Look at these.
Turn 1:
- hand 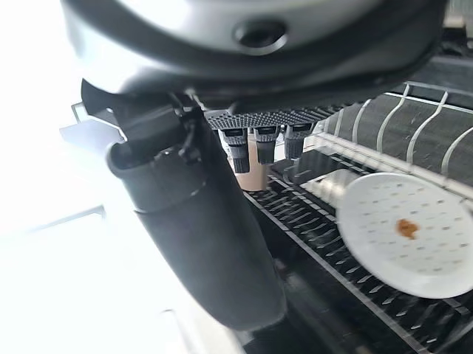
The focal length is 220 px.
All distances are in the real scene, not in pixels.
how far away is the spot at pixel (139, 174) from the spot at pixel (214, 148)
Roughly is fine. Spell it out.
Two centimetres
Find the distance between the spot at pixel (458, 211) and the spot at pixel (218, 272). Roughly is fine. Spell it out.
Thirty-six centimetres
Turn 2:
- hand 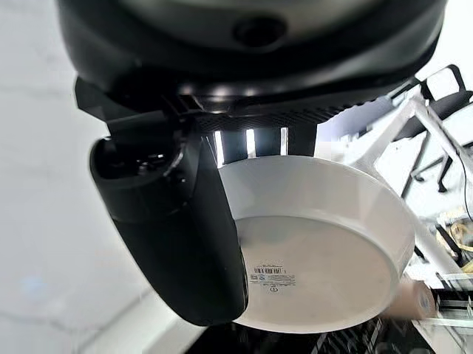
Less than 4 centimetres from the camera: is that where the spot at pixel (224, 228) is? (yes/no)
No
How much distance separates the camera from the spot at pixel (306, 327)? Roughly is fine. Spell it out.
Seventeen centimetres
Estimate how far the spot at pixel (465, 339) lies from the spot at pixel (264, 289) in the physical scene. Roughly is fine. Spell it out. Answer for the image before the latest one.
Thirty-nine centimetres
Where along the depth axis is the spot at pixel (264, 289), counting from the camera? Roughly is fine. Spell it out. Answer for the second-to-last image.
Nine centimetres
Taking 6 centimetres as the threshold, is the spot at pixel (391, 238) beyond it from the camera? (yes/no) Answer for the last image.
Yes
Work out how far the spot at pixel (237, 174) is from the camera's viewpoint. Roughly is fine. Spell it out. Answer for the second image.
Eleven centimetres
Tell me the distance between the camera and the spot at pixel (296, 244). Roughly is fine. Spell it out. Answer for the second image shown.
Eleven centimetres
